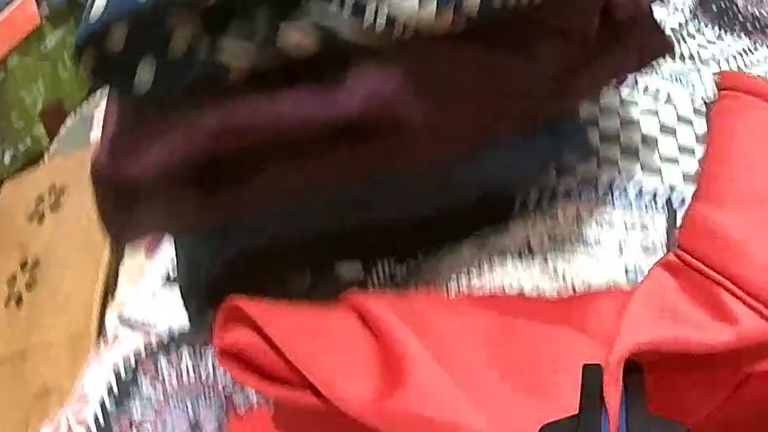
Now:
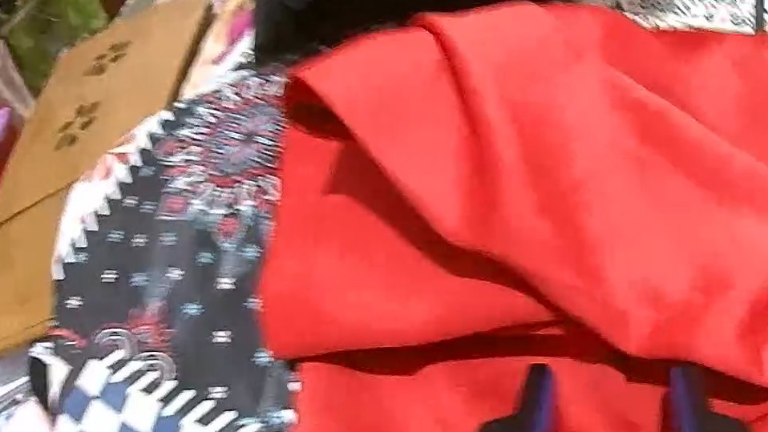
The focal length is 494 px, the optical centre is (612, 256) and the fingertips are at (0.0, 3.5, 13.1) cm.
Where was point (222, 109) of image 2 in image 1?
[163, 392]
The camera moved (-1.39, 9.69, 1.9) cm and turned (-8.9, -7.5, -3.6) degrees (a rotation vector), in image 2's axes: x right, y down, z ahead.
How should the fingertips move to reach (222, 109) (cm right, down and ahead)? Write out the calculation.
Same point in image 1: (163, 392)
Lens distortion: too large to triangulate
Depth ≈ 18.2 cm
Right of the camera ≈ -19.6 cm
Down from the camera ≈ -7.4 cm
From the fingertips = (right, down, depth) − fingertips = (-19.6, -7.4, 18.2) − (0.0, 3.5, 13.1) = (-19.6, -10.9, 5.1) cm
Is that point where the fingertips would close? no
